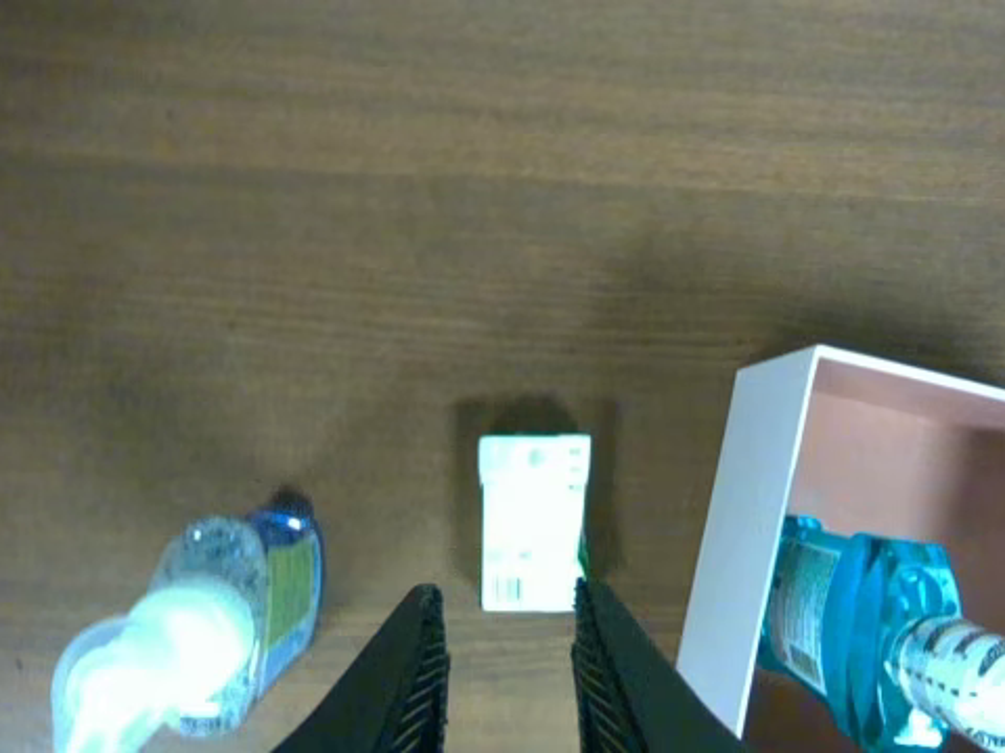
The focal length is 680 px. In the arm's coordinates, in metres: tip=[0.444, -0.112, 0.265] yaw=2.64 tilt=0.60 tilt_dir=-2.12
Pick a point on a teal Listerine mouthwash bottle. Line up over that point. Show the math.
Teal Listerine mouthwash bottle: at (913, 672)
Going straight down, the gripper lands at: (499, 516)
Error right in the image ≈ 0.133 m
Error up in the image ≈ -0.042 m
Image right, in the arm's axes = (cos(yaw), sin(yaw)) = (cos(2.64), sin(2.64)) = (-0.877, 0.481)
Image up, in the arm's axes = (-sin(yaw), cos(yaw)) = (-0.481, -0.877)
Move = error right · image right + error up · image up = 0.133 · (-0.877, 0.481) + (-0.042) · (-0.481, -0.877) = (-0.096, 0.101) m
Target = tip + move = (0.444, -0.112) + (-0.096, 0.101) = (0.348, -0.011) m
Distance to move = √((-0.096)² + 0.101²) = 0.139 m
Already lined up (within 0.02 m)? 0.139 ≥ 0.02, so no
